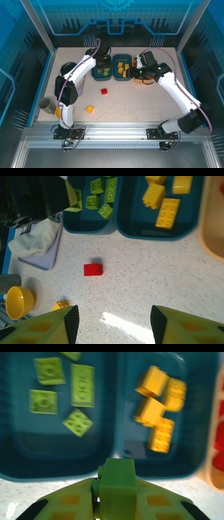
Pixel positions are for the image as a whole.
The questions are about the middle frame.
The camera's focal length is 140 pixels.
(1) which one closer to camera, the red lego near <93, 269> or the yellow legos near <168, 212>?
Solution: Looks like the yellow legos.
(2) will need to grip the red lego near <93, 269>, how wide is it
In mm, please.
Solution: 32 mm wide.
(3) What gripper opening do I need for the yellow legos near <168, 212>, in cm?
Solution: Maybe 3.6 cm.
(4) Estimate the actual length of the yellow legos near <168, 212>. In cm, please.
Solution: 6.2 cm.
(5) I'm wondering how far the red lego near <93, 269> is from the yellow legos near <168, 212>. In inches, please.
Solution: Estimated: 8.6 in.
